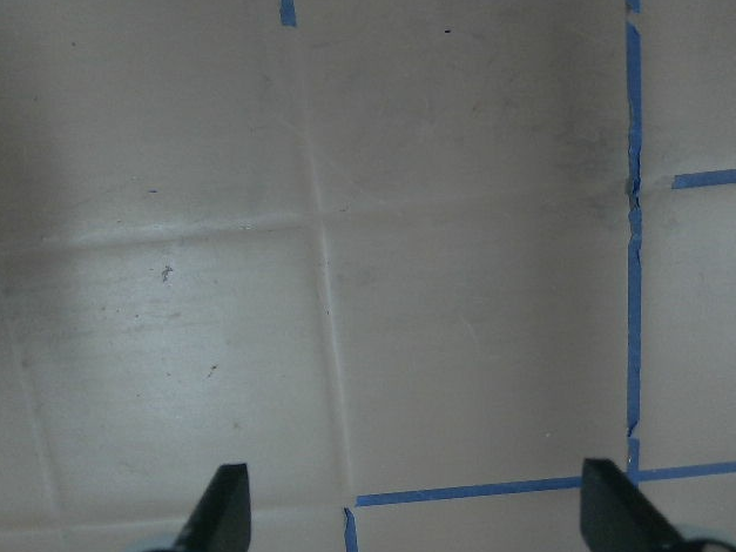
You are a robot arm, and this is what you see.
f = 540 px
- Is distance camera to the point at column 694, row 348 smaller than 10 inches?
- No.
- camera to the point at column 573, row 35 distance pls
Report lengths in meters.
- About 0.37 meters.
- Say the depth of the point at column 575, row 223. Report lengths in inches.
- About 16 inches.
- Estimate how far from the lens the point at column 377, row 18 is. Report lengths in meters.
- About 0.37 meters.
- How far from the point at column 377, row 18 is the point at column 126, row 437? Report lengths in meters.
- About 0.38 meters.
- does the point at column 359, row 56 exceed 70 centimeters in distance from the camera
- No.
